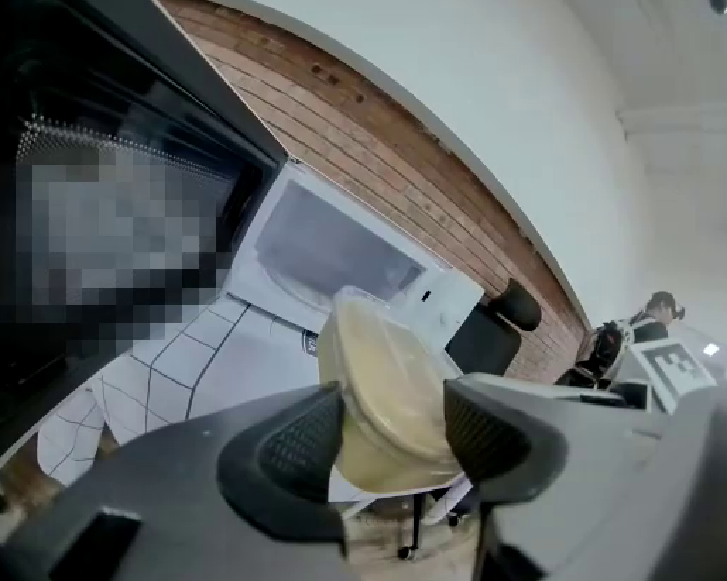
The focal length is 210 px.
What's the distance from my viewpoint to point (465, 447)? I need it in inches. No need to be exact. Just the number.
3
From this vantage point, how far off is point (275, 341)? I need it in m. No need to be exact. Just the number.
0.33
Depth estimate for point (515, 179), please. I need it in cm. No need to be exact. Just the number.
66
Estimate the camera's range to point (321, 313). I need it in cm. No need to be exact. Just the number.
38
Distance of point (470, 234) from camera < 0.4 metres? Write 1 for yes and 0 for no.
0
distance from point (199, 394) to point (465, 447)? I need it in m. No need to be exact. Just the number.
0.24
